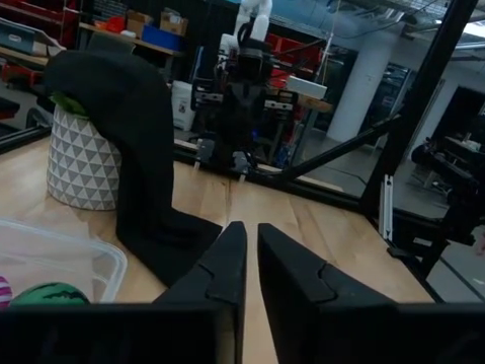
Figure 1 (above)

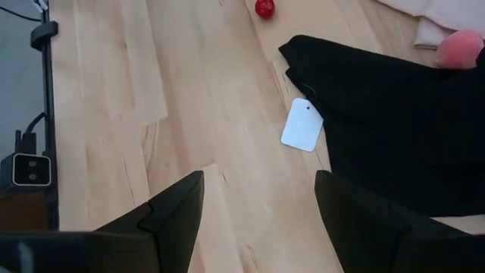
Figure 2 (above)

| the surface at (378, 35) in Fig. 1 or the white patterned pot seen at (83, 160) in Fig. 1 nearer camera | The white patterned pot seen at (83, 160) in Fig. 1 |
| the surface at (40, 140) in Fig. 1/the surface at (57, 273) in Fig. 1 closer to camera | The surface at (57, 273) in Fig. 1 |
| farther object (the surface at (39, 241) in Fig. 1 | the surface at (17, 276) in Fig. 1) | The surface at (39, 241) in Fig. 1 |
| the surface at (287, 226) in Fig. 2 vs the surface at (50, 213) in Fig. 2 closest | The surface at (287, 226) in Fig. 2 |
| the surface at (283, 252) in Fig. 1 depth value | 8 centimeters |
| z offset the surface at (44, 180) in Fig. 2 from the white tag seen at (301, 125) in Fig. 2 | 8 centimeters |
